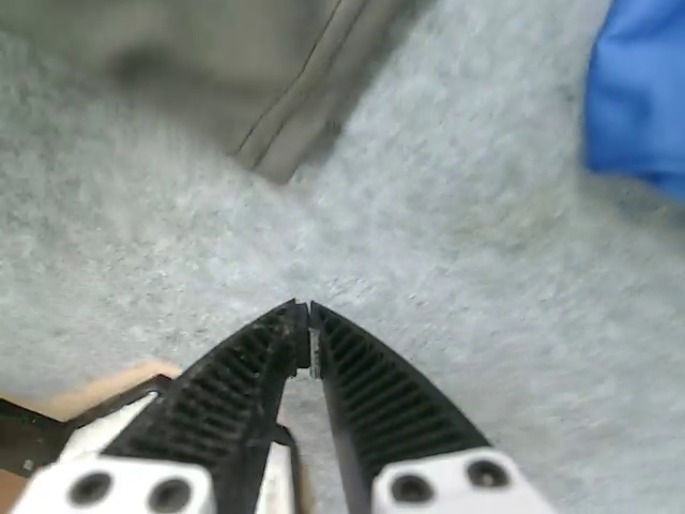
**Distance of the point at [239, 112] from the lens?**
0.160 m

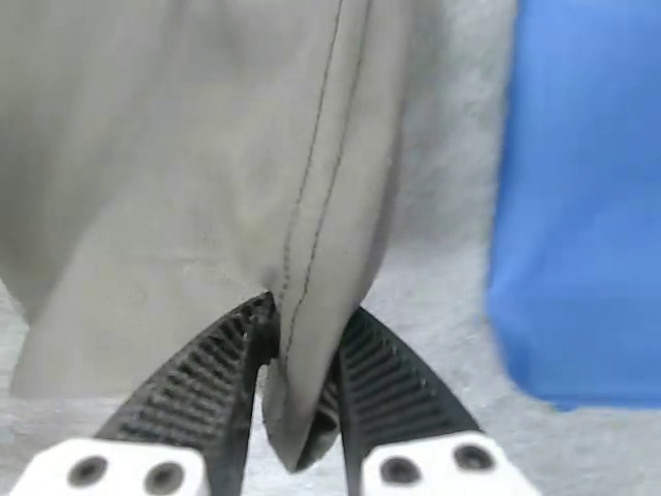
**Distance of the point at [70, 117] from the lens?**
0.169 m

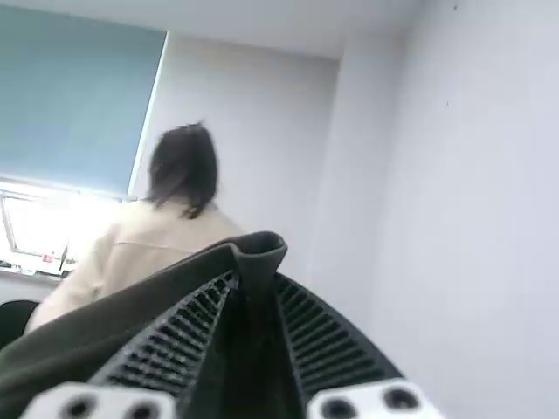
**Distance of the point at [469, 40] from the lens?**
1.302 m

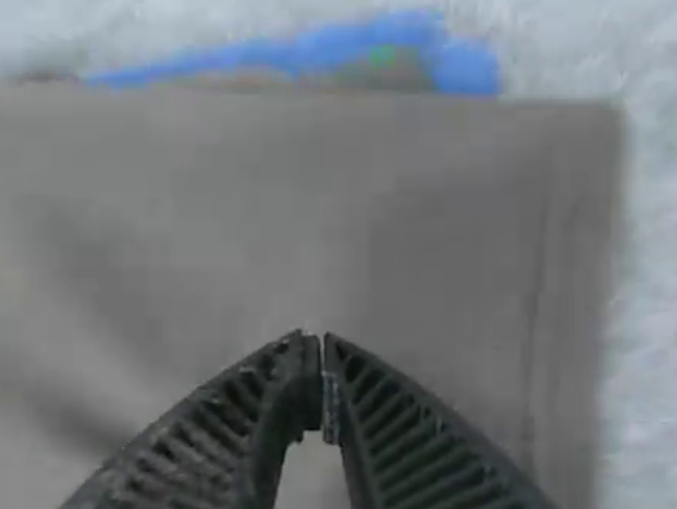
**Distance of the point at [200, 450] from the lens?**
0.101 m

